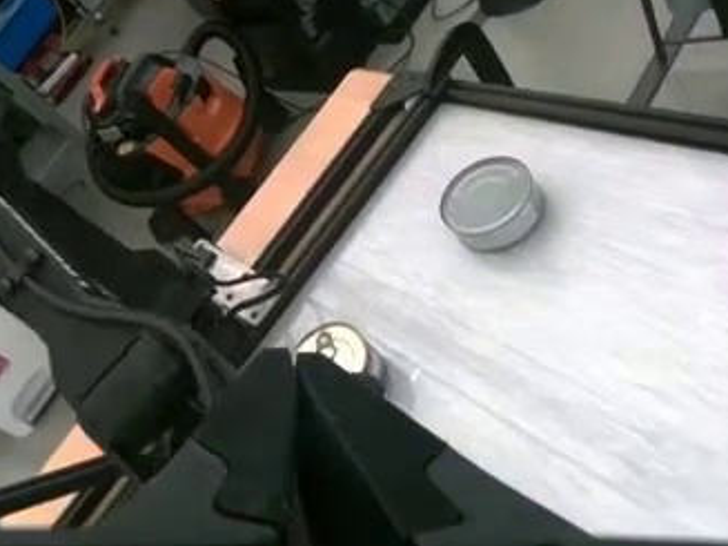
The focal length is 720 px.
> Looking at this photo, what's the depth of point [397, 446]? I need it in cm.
It's about 7.6 centimetres away.
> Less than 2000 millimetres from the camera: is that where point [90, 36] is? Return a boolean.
false
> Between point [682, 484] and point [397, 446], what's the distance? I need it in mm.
About 490 millimetres, straight-line.
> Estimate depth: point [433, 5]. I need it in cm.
About 248.3 centimetres from the camera.
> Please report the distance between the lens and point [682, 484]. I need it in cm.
I'd say 50.9 centimetres.
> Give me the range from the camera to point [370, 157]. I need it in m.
About 0.833 metres from the camera.
